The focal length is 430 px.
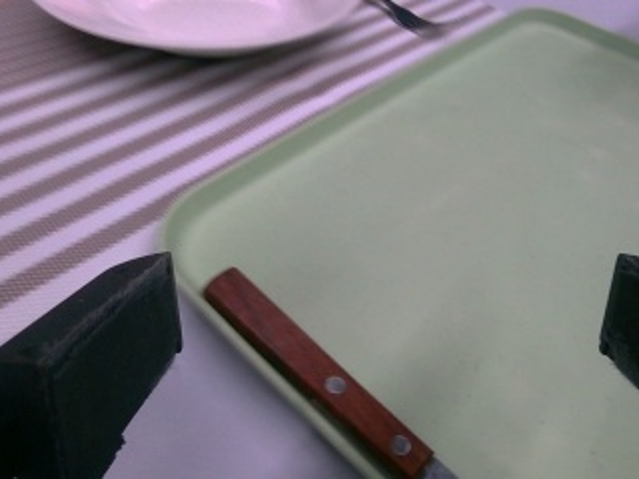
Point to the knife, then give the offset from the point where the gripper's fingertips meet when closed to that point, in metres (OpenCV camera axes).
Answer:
(316, 376), offset (-0.019, 0.039, 0.033)

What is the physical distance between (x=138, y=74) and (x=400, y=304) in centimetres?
21.4

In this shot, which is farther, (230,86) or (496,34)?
(496,34)

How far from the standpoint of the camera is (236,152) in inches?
9.07

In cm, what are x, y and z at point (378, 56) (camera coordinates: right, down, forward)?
(4.2, -13.0, 30.4)

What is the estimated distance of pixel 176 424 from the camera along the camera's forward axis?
0.143m

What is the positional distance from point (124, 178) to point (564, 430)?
21.4cm

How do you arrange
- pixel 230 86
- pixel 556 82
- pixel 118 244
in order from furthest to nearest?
1. pixel 556 82
2. pixel 230 86
3. pixel 118 244

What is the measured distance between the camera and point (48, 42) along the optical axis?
28.5 cm

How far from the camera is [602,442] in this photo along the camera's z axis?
0.143 metres

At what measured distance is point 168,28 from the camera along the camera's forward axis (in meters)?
0.293

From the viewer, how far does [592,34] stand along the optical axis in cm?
33.9

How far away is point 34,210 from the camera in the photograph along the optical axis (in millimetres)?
199

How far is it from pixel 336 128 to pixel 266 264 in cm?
9.8

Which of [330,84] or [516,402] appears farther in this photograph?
[330,84]

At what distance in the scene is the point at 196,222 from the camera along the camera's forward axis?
19.5 cm

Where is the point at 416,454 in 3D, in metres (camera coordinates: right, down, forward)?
(0.030, 0.066, 0.132)

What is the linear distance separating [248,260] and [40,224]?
0.303 feet
